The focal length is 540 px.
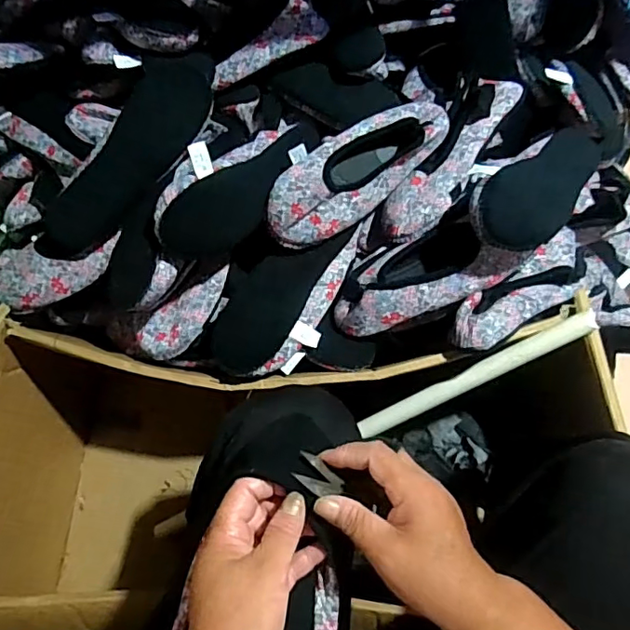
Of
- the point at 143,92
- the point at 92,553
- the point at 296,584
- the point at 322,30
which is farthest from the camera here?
the point at 92,553

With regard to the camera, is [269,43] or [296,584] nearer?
[296,584]

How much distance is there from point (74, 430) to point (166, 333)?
0.318 meters

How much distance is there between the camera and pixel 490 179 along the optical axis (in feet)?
1.960

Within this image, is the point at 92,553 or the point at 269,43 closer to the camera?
the point at 269,43

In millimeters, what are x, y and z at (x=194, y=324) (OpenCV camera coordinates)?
(-146, 10, 652)

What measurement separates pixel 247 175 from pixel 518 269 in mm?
335

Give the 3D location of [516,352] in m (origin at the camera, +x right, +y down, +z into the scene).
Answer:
(0.236, 0.043, 0.644)

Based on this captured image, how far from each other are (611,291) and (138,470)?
0.770 meters

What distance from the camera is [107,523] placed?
82.9 centimetres

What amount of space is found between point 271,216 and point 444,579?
422 mm

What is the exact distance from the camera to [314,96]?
751 mm

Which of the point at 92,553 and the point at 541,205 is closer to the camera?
the point at 541,205

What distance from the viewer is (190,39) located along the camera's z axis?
0.692 m

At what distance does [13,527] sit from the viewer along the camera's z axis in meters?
0.714

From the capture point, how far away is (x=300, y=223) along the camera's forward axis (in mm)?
635

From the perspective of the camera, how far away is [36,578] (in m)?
0.752

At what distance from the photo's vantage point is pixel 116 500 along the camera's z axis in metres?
0.844

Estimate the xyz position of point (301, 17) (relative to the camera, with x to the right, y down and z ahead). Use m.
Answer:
(-0.019, -0.405, 0.723)

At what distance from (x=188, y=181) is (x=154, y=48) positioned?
24.0 centimetres

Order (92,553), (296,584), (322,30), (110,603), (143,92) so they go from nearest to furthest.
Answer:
(296,584) → (110,603) → (143,92) → (322,30) → (92,553)

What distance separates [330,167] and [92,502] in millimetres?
619

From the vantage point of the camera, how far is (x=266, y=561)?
33.5cm
